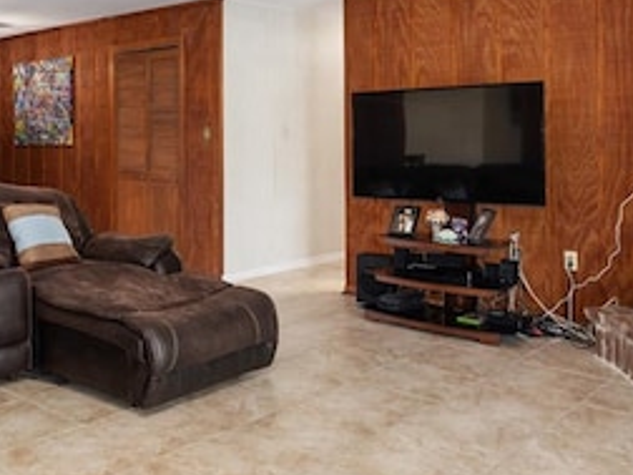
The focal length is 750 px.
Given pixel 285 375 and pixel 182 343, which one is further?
pixel 285 375

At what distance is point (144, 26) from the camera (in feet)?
22.0

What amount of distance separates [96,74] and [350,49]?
2729 millimetres

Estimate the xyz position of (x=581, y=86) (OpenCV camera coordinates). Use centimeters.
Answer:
(164, -100, 520)

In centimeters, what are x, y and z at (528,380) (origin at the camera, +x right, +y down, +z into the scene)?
(103, 70, 430)

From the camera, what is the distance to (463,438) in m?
3.49

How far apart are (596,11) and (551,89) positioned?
55 centimetres

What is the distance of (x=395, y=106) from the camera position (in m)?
5.41

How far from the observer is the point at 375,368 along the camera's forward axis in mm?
4367

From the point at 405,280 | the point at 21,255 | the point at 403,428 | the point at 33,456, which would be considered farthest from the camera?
the point at 405,280

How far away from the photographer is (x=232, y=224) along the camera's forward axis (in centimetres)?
644

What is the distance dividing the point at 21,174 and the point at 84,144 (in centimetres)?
133

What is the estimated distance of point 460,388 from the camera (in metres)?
4.12

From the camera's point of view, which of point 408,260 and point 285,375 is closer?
point 285,375

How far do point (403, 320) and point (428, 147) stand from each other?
117cm

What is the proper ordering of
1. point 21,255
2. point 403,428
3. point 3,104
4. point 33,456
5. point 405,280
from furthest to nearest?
point 3,104, point 405,280, point 21,255, point 403,428, point 33,456

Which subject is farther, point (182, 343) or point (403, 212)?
point (403, 212)

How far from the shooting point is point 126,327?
3.46 m

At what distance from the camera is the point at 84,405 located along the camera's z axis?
11.7ft

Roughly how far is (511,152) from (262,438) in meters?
2.65

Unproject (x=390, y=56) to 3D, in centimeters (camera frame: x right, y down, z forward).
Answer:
(53, -138, 579)

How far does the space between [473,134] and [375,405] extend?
2132 mm

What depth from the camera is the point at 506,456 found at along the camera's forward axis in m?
3.34
